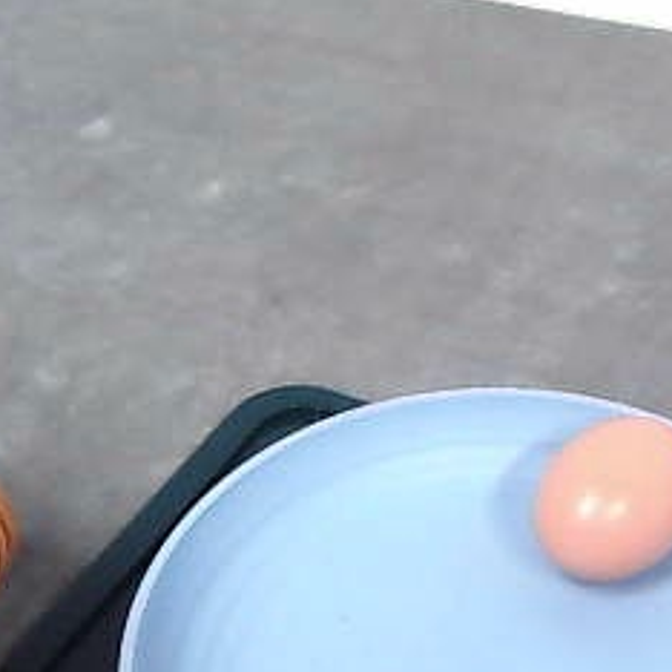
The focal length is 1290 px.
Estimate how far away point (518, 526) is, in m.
0.398
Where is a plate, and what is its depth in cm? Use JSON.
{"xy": [363, 570], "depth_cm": 38.5}
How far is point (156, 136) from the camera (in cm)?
60.2
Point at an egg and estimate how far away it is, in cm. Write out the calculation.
Position in the image: (618, 492)
Edge pixels: (565, 445), (671, 550)
Size in the image = √((671 - 565)² + (550 - 445)²) = 149 px
Physical size ≈ 4.2 cm
Distance = focal length × physical size / size in the image = 1290 × 4.2 / 149 = 36.4 cm
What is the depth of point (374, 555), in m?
0.388
